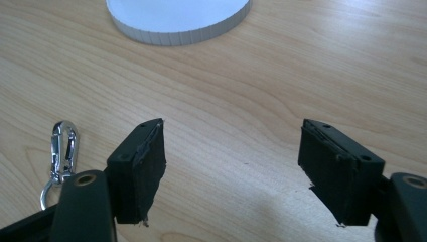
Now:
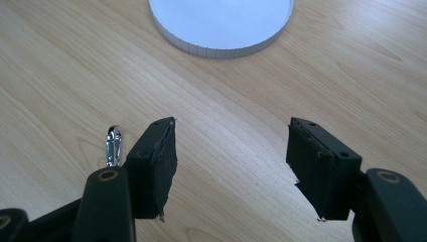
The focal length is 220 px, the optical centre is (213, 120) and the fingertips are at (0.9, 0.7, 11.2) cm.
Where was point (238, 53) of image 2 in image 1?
[203, 34]
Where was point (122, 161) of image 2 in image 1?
[79, 163]
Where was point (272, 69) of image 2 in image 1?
[243, 44]
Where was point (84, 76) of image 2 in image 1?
[37, 83]
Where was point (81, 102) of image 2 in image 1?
[32, 109]
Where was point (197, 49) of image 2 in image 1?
[160, 38]
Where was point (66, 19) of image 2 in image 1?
[23, 36]
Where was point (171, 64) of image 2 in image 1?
[134, 57]
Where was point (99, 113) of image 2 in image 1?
[53, 117]
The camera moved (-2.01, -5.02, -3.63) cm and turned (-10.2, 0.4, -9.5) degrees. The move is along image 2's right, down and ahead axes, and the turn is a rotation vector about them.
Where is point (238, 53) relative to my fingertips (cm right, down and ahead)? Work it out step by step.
Same point in image 1: (203, 34)
Lens distortion: small
Corrected for the turn = (203, 34) rotated by (10.2, -0.4, 9.5) degrees = (220, -16)
Disparity in y = -16 - 53 = -69 px
Pixels from centre = -16 - 120 = -136 px
Depth = (focal length × move down - pixels from centre × move ahead) / disparity = (220 × (-5.02) - (-136) × (-3.63)) / (-69) = (-1104.4 - 493.68) / (-69) = -1598.08 / (-69) = 23.2 cm
Right of the camera = (x - centre x) × depth / focal length = (238 - 213) × 23.2 / 220 = 2.6 cm
Down from the camera = (y - centre y) × depth / focal length = (53 - 120) × 23.2 / 220 = -7.1 cm
Offset = (right, down, depth) - fingertips = (2.6, -7.1, 23.2) - (0.9, 0.7, 11.2) = (1.7, -7.8, 12.0) cm
Between the fingers? no
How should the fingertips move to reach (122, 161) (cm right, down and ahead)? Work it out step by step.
Same point in image 1: (79, 163)
Lens distortion: small
Corrected for the turn = (79, 163) rotated by (10.2, -0.4, 9.5) degrees = (76, 101)
Disparity in y = 101 - 161 = -60 px
Pixels from centre = 101 - 120 = -19 px
Depth = (focal length × move down - pixels from centre × move ahead) / disparity = (220 × (-5.02) - (-19) × (-3.63)) / (-60) = (-1104.4 - 68.97) / (-60) = -1173.37 / (-60) = 19.6 cm
Right of the camera = (x - centre x) × depth / focal length = (122 - 213) × 19.6 / 220 = -8.1 cm
Down from the camera = (y - centre y) × depth / focal length = (161 - 120) × 19.6 / 220 = 3.7 cm
Offset = (right, down, depth) - fingertips = (-8.1, 3.7, 19.6) - (0.9, 0.7, 11.2) = (-9.0, 3.0, 8.4) cm
Between the fingers? no
